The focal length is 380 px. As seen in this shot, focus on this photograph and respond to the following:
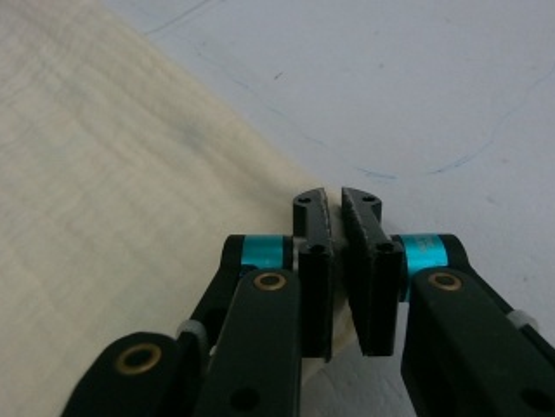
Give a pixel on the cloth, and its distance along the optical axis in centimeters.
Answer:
[56,174], 13.6 centimeters

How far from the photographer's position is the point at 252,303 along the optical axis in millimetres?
64

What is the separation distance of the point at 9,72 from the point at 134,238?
0.339 ft

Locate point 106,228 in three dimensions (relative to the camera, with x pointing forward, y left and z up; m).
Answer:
(0.123, 0.055, -0.006)

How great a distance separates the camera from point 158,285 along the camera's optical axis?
105 millimetres

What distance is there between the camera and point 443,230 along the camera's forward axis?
0.365 ft

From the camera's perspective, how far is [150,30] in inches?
6.62

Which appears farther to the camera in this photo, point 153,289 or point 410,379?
point 153,289

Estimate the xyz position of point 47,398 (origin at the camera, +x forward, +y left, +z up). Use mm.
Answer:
(103, 61, -51)

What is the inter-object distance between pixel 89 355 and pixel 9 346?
0.025 meters

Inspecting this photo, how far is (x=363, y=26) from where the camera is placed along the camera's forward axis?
0.155 m

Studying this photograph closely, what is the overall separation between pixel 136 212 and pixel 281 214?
43mm

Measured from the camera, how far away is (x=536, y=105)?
0.128 meters

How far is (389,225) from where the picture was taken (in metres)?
0.112

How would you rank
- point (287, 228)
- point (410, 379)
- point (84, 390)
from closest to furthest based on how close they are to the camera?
point (84, 390), point (410, 379), point (287, 228)

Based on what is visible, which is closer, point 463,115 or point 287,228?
point 287,228

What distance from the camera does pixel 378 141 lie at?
0.421ft
